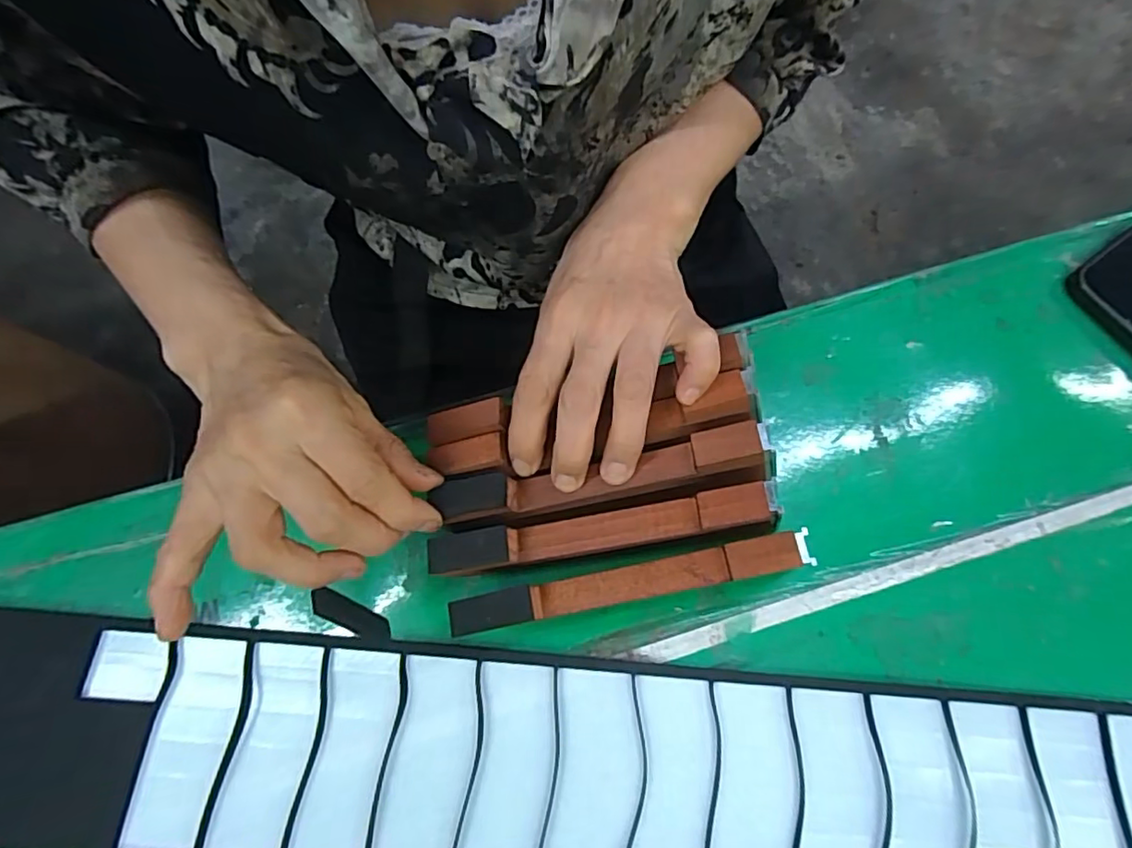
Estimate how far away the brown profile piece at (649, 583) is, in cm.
24.2
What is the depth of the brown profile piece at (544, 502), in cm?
25.5
